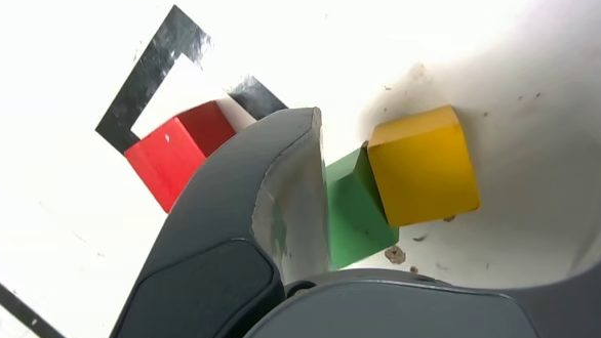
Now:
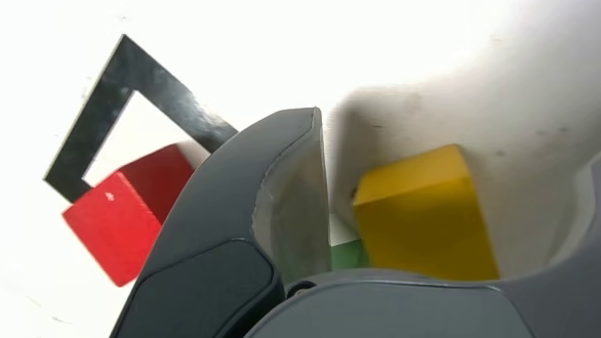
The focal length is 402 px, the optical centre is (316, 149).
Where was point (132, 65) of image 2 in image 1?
[180, 31]
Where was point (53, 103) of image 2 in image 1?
[108, 63]
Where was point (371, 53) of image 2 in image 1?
[385, 28]
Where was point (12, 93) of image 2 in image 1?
[71, 53]
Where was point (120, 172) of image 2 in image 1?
[177, 118]
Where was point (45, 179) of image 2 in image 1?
[96, 130]
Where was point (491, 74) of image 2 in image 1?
[482, 48]
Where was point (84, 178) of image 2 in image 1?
[132, 129]
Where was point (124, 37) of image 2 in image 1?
[174, 7]
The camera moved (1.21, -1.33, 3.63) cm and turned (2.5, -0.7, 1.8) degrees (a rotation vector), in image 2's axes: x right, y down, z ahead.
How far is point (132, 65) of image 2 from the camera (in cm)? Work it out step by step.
Match in image 1: (180, 31)
Lens distortion: small
Without the rotation = (180, 31) rotated by (-2.5, 0.7, -1.8) degrees = (184, 54)
Parallax in x = 184 - 132 = 52 px
Pixels from centre = 184 - 316 = -132 px
Depth = (focal length · move right - pixels from centre · move ahead) / parallax = (402 · 1.21 - (-132) · 3.63) / 52 = (486.42 - (-479.16)) / 52 = 965.58 / 52 = 18.6 cm
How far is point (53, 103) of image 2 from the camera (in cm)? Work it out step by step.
Match in image 1: (108, 63)
Lens distortion: small
Without the rotation = (108, 63) rotated by (-2.5, 0.7, -1.8) degrees = (114, 88)
Parallax in x = 114 - 53 = 61 px
Pixels from centre = 114 - 316 = -202 px
Depth = (focal length · move right - pixels from centre · move ahead) / parallax = (402 · 1.21 - (-202) · 3.63) / 61 = (486.42 - (-733.26)) / 61 = 1219.68 / 61 = 20.0 cm
